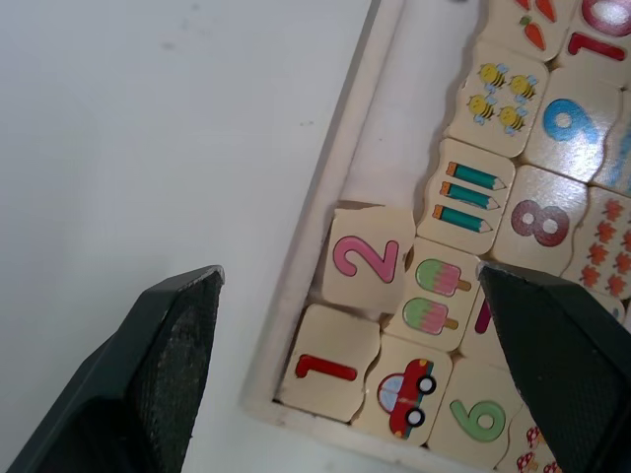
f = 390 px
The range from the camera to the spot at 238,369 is 13.5 cm.
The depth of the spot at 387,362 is 13.4 cm.
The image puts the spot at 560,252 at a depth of 13.5 cm.
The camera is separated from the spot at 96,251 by 13.2 cm.
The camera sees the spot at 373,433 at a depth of 13.5 cm.
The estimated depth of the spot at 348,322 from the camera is 13.3 cm.
